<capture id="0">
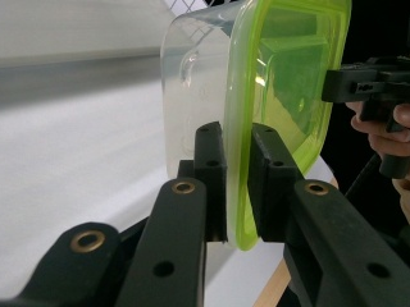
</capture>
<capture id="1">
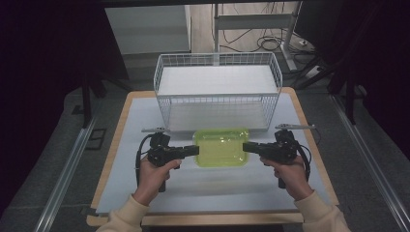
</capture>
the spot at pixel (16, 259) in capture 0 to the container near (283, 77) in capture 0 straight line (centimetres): 21
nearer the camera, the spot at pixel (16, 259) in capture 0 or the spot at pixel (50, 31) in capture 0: spot at pixel (16, 259) in capture 0
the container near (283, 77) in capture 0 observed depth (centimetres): 19
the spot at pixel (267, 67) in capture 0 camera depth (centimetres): 18
